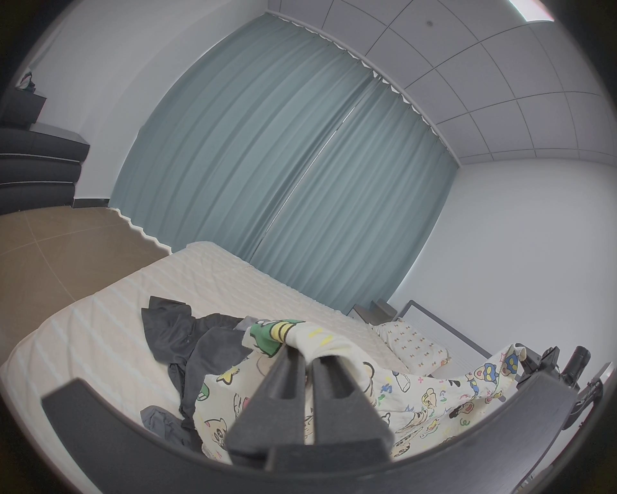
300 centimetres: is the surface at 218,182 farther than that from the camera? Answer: no
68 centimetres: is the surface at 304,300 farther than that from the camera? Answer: yes
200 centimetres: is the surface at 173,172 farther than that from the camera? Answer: no
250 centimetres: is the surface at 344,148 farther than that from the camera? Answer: no
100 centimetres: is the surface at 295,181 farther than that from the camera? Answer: yes
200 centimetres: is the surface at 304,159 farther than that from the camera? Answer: no
